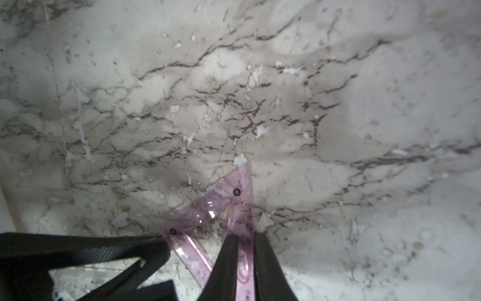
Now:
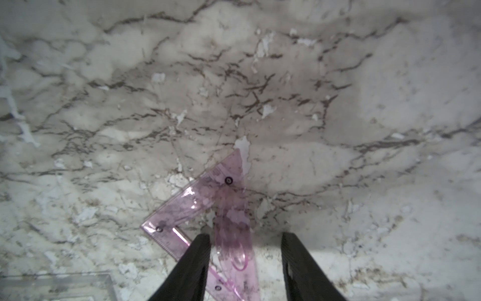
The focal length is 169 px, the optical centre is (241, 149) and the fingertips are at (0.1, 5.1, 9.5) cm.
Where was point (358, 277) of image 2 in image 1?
out of view
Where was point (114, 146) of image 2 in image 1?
[142, 163]
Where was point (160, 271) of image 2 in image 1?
[174, 276]
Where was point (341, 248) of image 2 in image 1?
[350, 274]
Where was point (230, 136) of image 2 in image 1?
[230, 154]
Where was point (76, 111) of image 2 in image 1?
[119, 137]
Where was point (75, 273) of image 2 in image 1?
[109, 269]
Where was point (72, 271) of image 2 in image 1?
[108, 266]
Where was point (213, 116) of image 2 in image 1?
[215, 137]
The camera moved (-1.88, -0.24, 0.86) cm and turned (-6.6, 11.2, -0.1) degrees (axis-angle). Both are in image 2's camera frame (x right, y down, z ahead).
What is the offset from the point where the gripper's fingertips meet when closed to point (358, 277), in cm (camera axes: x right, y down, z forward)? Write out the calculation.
Match in image 1: out of view, so can't triangulate
Estimated depth ~ 10.4 cm
Right of the camera ~ 7.2 cm
Down from the camera ~ 7.4 cm
Offset = (right, down, depth) - fingertips = (7.2, 7.4, 10.4) - (0.1, 5.1, 9.5) = (7.1, 2.3, 0.9) cm
Between the fingers? no
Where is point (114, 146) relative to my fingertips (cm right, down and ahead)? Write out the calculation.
Match in image 1: (142, 163)
Lens distortion: small
With the camera's turn undone = (142, 163) rotated by (6.6, -11.2, 0.1) degrees = (92, 144)
Disparity in x = 92 - 114 = -22 px
Pixels from centre = 92 - 241 = -149 px
Depth = (focal length * move right - pixels from centre * move ahead) / disparity = (169 * (-1.88) - (-149) * 0.86) / (-22) = (-317.72 - (-128.14)) / (-22) = -189.58 / (-22) = 8.6 cm
Right of the camera = (x - centre x) * depth / focal length = (114 - 241) * 8.6 / 169 = -6.5 cm
Down from the camera = (y - centre y) * depth / focal length = (146 - 149) * 8.6 / 169 = -0.2 cm
Offset = (right, down, depth) - fingertips = (-6.5, -0.2, 8.6) - (0.1, 5.1, 9.5) = (-6.6, -5.3, -0.9) cm
Between the fingers? no
